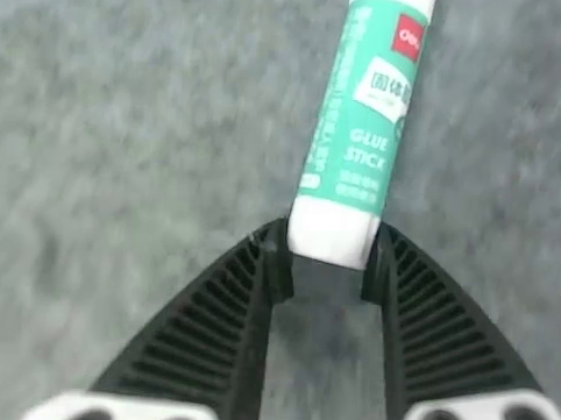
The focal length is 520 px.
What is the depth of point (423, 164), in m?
0.147
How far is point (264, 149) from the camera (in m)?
0.137
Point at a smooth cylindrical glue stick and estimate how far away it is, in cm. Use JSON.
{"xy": [340, 201], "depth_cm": 12.5}
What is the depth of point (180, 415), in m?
0.075
